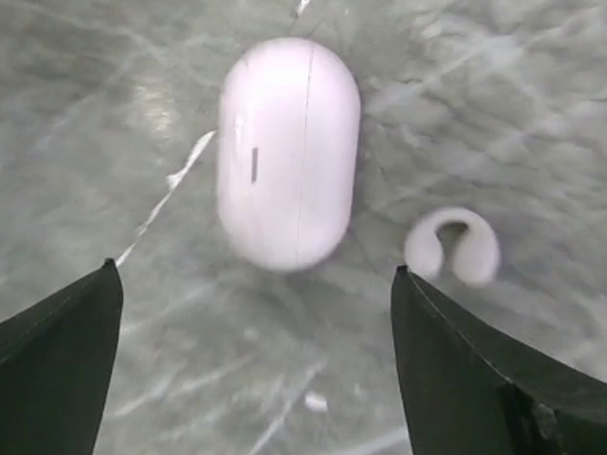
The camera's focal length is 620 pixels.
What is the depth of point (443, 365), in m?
0.103
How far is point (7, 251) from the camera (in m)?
0.214
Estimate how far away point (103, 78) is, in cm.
19.3
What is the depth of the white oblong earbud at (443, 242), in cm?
18.7
